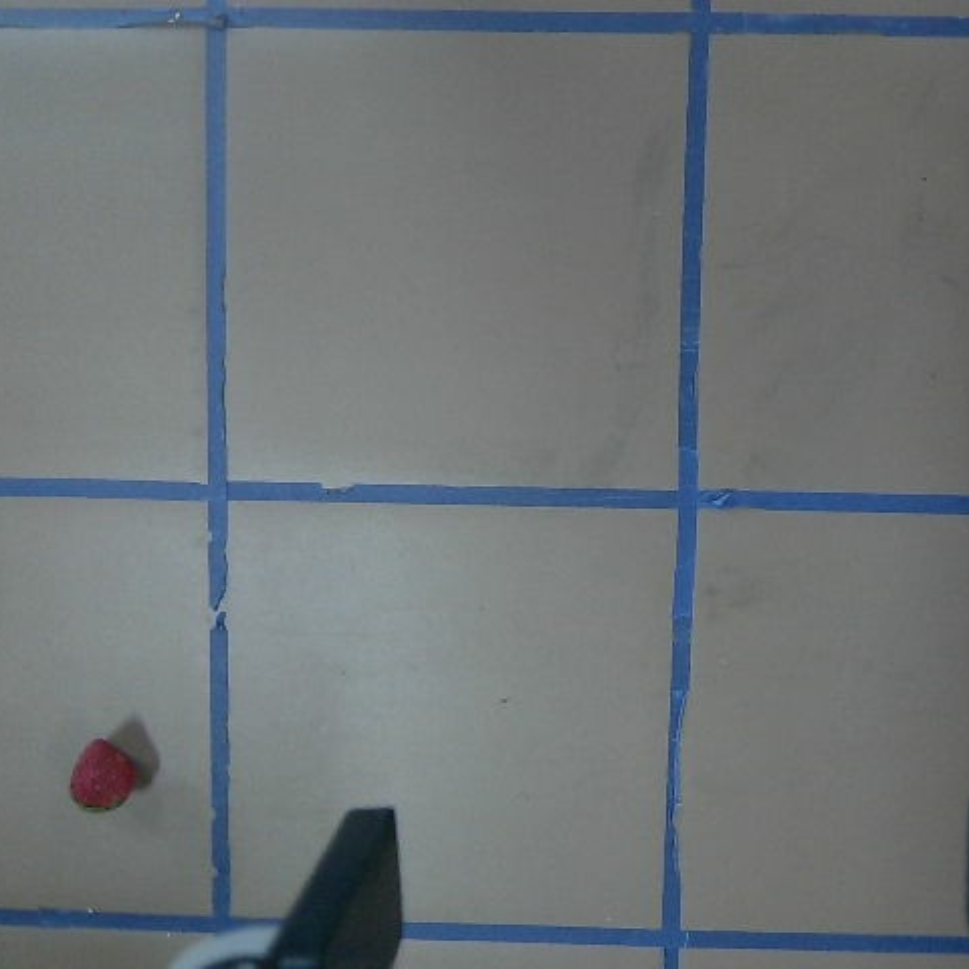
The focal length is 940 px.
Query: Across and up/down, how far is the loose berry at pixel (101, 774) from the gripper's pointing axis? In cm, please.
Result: It's 26.9 cm left and 11.9 cm down.
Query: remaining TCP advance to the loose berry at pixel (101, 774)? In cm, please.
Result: 29.7 cm from the fingertips.
